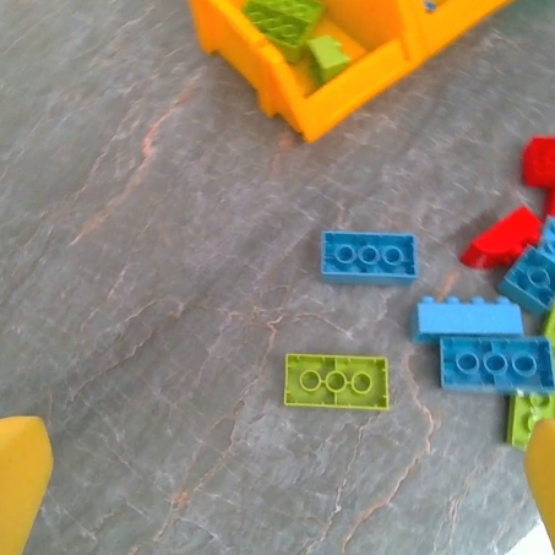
Question: Approaching the lime green brick @ (x=317, y=380) to sweep it apart from the light blue studded plastic brick @ (x=478, y=364): come at it from the left or right, in camera terms?
Answer: Right

Question: In photo terms, if a rope tied to the light blue studded plastic brick @ (x=478, y=364) is pulled leftwards, does the light blue studded plastic brick @ (x=478, y=364) move away from the centre or toward the centre?
Answer: Toward the centre

